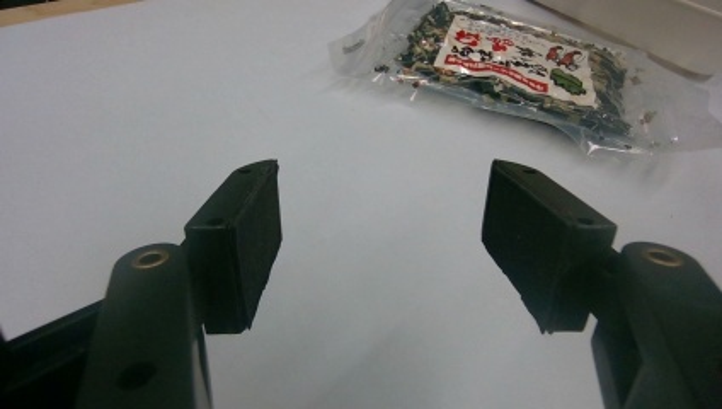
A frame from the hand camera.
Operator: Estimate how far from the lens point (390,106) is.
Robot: Estimated at 0.261 meters.
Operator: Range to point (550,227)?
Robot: It's 0.080 meters away.
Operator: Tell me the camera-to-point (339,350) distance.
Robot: It's about 0.151 meters away.
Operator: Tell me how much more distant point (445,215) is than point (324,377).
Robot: 0.060 meters more distance.
